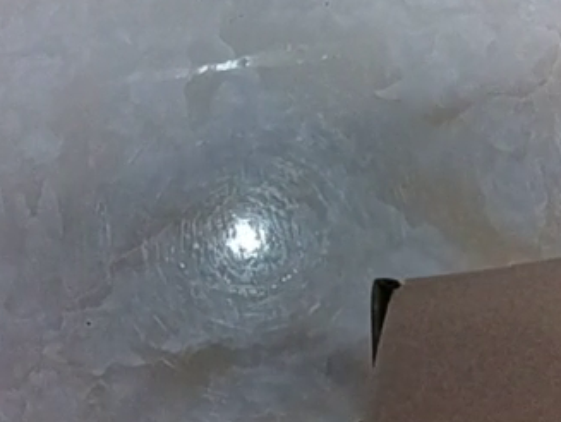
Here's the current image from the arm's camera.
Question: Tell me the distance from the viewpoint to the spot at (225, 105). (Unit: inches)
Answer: 8.8 inches

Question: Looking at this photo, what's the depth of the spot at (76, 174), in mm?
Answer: 222 millimeters

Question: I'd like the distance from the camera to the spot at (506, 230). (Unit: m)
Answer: 0.205 meters

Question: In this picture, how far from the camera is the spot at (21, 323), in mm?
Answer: 212 millimeters

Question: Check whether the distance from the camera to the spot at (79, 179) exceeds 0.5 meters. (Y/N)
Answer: N

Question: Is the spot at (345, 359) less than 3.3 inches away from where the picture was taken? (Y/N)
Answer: N

